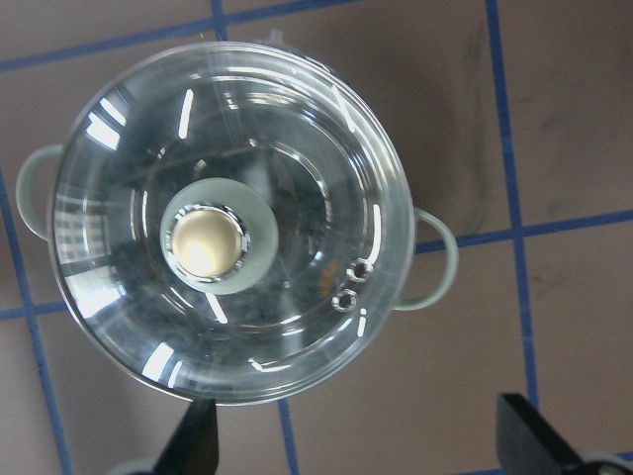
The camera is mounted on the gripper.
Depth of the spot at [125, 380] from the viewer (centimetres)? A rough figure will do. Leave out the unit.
46

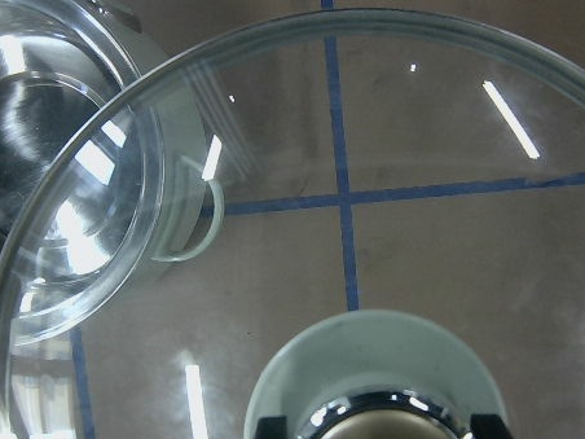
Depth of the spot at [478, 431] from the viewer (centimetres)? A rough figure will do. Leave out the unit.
14

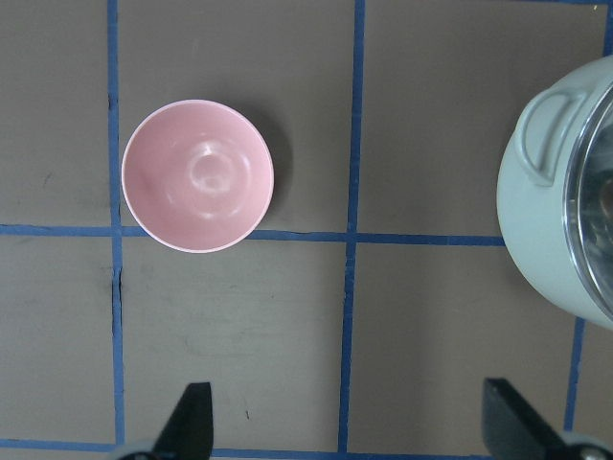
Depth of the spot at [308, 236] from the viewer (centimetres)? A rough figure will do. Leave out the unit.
45

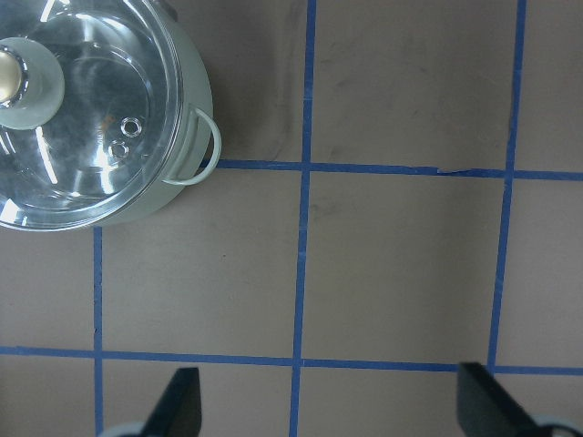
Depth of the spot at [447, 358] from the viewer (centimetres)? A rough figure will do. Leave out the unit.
51

